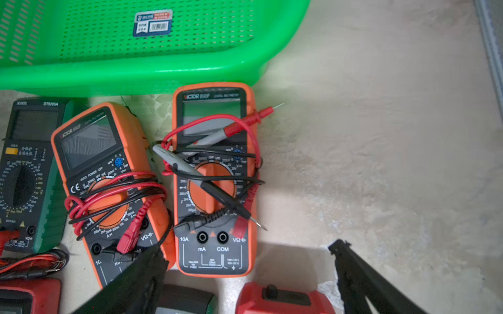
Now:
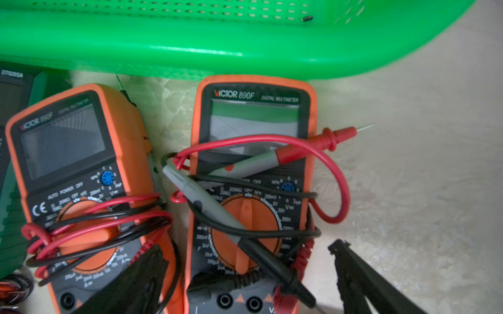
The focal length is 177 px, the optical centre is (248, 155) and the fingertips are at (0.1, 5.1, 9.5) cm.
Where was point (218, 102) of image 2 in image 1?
[187, 103]
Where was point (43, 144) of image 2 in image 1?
[75, 145]
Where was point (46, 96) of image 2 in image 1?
[75, 115]
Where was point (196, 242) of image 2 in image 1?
[179, 198]
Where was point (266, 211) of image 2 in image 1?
[224, 170]
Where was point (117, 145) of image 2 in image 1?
[124, 139]
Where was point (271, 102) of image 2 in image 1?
[221, 98]
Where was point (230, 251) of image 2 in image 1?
[202, 200]
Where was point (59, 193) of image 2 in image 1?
[87, 176]
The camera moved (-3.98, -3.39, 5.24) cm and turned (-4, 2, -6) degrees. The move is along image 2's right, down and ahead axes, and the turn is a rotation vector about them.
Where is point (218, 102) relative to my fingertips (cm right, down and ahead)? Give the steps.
Same point in image 1: (187, 103)
Lens distortion: small
With the camera's turn undone = (187, 103) rotated by (4, -2, 6) degrees = (185, 82)
Parallax in x = 185 - 218 = -33 px
Pixels from centre = 185 - 248 = -63 px
Depth = (focal length * move right - pixels from centre * move ahead) / parallax = (177 * (-3.98) - (-63) * 5.24) / (-33) = (-704.46 - (-330.12)) / (-33) = -374.34 / (-33) = 11.3 cm
Right of the camera: about -1.9 cm
Down from the camera: about -3.2 cm
From the fingertips = (right, down, depth) - fingertips = (-1.9, -3.2, 11.3) - (0.1, 5.1, 9.5) = (-2.0, -8.3, 1.8) cm
Would closing now pinch that exact spot? no
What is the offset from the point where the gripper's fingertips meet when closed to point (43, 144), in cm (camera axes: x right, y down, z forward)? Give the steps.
Same point in image 1: (75, 145)
Lens distortion: small
With the camera's turn undone = (75, 145) rotated by (4, -2, 6) degrees = (63, 113)
Parallax in y = 113 - 144 = -31 px
Pixels from centre = 113 - 155 = -42 px
Depth = (focal length * move down - pixels from centre * move ahead) / parallax = (177 * (-3.39) - (-42) * 5.24) / (-31) = (-600.03 - (-220.08)) / (-31) = -379.95 / (-31) = 12.3 cm
Right of the camera = (x - centre x) * depth / focal length = (43 - 248) * 12.3 / 177 = -14.2 cm
Down from the camera = (y - centre y) * depth / focal length = (144 - 155) * 12.3 / 177 = -0.8 cm
From the fingertips = (right, down, depth) - fingertips = (-14.2, -0.8, 12.3) - (0.1, 5.1, 9.5) = (-14.3, -5.9, 2.8) cm
Would closing now pinch that exact spot? no
